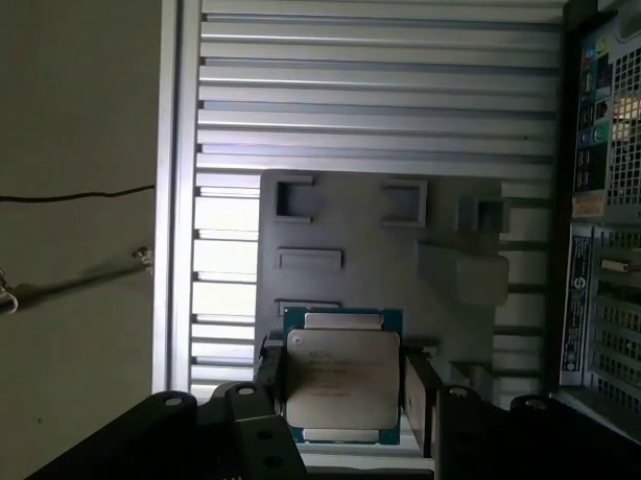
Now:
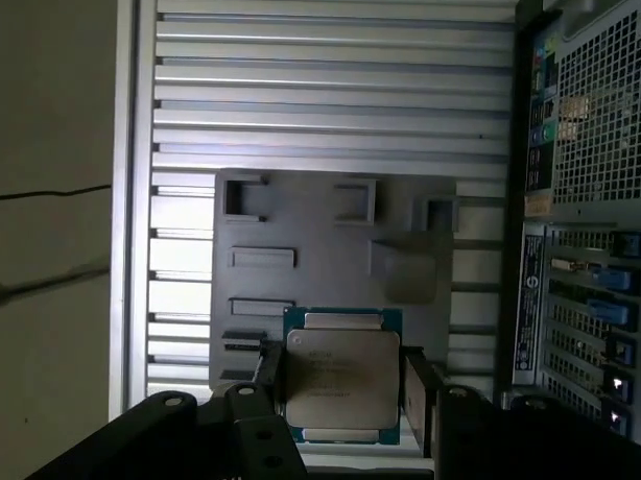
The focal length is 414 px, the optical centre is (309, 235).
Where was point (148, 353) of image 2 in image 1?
[192, 354]
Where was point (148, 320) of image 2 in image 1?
[191, 322]
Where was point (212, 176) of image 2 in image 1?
[257, 177]
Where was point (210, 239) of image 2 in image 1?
[255, 240]
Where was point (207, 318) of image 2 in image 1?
[251, 320]
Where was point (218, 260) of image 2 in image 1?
[264, 261]
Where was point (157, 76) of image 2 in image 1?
[201, 77]
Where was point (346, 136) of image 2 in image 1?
[391, 137]
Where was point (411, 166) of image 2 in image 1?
[457, 167]
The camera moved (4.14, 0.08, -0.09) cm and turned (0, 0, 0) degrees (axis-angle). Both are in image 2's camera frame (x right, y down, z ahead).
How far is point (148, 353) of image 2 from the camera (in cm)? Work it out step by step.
Match in image 1: (192, 354)
Lens distortion: small
Corrected for the turn = (192, 354) rotated by (0, 0, 0) degrees = (192, 354)
Parallax in x = 192 - 148 = 44 px
Pixels from centre = 192 - 309 = -117 px
Depth = (focal length * move right - pixels from centre * move ahead) / parallax = (414 * 4.14 - (-117) * (-0.09)) / 44 = (1713.96 - 10.53) / 44 = 1703.43 / 44 = 38.7 cm
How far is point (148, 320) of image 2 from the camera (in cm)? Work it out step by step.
Match in image 1: (191, 322)
Lens distortion: small
Corrected for the turn = (191, 322) rotated by (0, 0, 0) degrees = (191, 322)
Parallax in x = 191 - 148 = 43 px
Pixels from centre = 191 - 309 = -118 px
Depth = (focal length * move right - pixels from centre * move ahead) / parallax = (414 * 4.14 - (-118) * (-0.09)) / 43 = (1713.96 - 10.62) / 43 = 1703.34 / 43 = 39.6 cm
